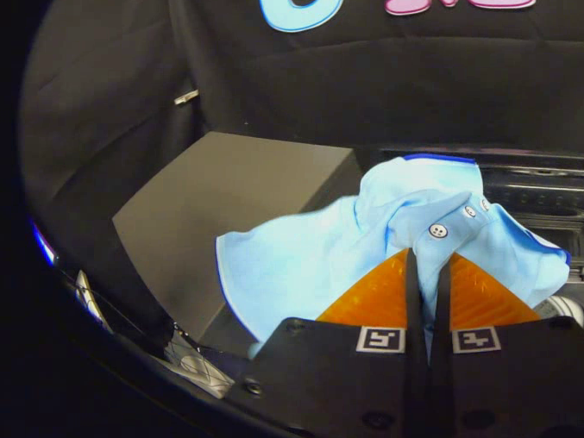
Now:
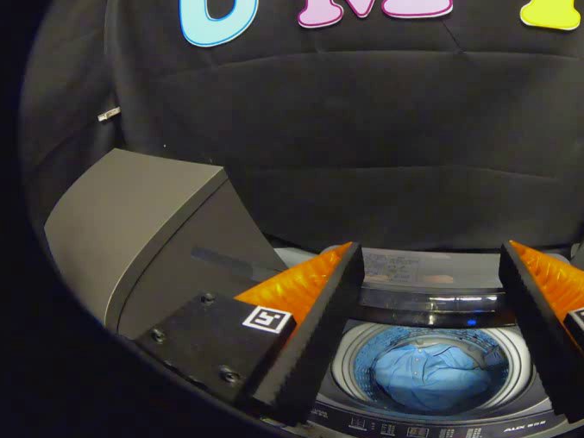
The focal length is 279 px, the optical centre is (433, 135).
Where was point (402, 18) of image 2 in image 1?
[488, 8]
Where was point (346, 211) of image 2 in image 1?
hidden
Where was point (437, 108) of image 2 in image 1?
[521, 75]
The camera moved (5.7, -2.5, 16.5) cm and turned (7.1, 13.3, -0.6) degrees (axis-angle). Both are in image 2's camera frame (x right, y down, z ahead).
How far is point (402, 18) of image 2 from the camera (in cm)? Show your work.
Same point in image 1: (488, 8)
Lens distortion: too large to triangulate
Depth by eye ≈ 49.9 cm
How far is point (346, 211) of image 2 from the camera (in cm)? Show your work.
Same point in image 1: hidden, so can't triangulate
Depth by eye ≈ 71.9 cm
